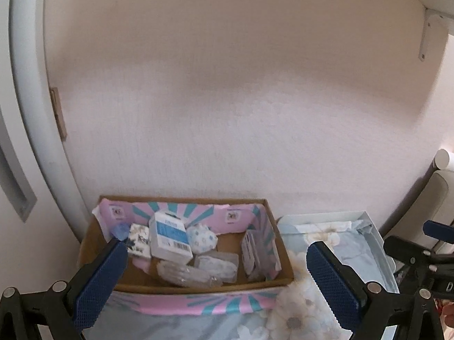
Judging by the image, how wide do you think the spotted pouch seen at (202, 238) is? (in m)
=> 0.052m
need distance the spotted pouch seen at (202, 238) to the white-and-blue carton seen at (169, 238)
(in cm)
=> 6.3cm
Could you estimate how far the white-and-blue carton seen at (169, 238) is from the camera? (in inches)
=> 14.0in
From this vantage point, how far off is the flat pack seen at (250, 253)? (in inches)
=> 15.4in
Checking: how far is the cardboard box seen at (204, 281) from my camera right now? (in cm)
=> 34.9cm
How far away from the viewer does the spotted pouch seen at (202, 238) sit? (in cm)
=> 38.7cm
